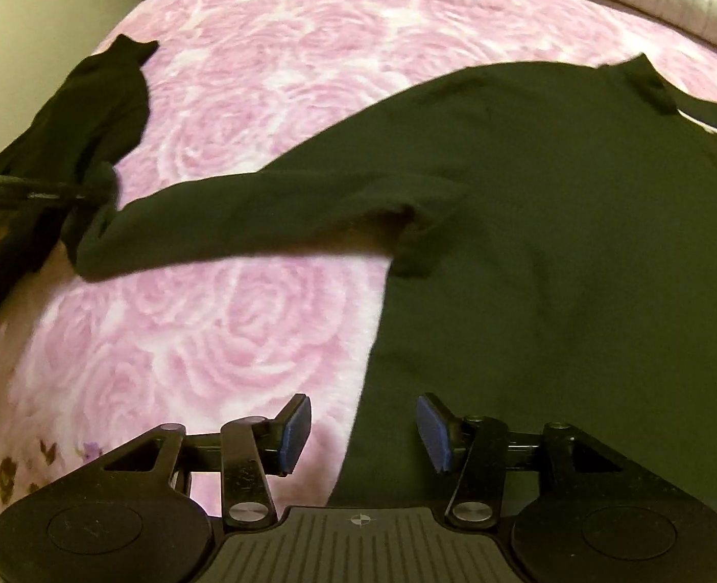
What's the z-distance of the shirt seen at (590, 262) from the camera? Use cm. A rough figure will do. -> 18
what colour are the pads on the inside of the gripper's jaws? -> dark blue
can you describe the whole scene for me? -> a dark long-sleeved top is spread out on a pink and white rose-patterned cover, with one sleeve stretched out to the left. a black gripper with two open jaws is at the bottom of the view. there's more dark material over at the left edge.
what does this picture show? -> it shows a dark long-sleeved top lying on a floral cover, with an open two-jawed gripper in front of it.
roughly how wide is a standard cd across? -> about 12 centimetres
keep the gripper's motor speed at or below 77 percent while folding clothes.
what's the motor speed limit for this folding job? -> the motor speed should stay at or below 77 percent.
What's the range from the camera to the blanket seen at (285, 84)? Use cm. A rough figure will do. -> 29
